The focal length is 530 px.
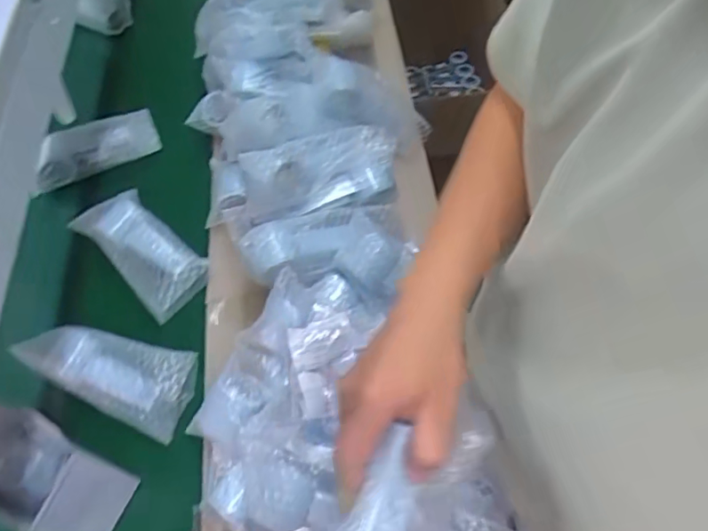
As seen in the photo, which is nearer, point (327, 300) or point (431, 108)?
point (327, 300)

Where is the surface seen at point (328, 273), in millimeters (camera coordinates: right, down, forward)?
(-32, 10, 662)

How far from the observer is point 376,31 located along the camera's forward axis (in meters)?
0.995

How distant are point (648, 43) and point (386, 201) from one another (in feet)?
1.586

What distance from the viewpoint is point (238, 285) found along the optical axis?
28.31 inches

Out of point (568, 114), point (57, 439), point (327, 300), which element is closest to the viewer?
point (568, 114)

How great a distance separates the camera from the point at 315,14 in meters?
0.852

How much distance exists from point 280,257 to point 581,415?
0.390 metres

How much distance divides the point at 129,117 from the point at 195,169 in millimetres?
134

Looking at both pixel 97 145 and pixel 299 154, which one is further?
pixel 97 145

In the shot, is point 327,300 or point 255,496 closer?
point 255,496

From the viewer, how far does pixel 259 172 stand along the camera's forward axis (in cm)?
63.2

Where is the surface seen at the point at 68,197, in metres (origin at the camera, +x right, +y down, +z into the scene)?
(-0.469, -0.111, 0.849)

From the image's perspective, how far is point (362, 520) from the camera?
32.0 centimetres

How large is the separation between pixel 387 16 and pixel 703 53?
0.901 metres

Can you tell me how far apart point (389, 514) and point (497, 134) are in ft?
0.937

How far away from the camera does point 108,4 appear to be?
1.020 metres

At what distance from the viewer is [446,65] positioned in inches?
75.38

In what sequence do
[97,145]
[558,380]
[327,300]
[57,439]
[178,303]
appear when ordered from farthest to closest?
[97,145] > [178,303] > [327,300] > [57,439] > [558,380]

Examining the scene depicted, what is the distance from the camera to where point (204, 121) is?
2.712 ft

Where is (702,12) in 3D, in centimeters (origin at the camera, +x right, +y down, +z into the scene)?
(12.9, -9.4, 20.3)

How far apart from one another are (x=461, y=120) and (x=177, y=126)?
81.4 centimetres

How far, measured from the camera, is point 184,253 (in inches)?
28.45
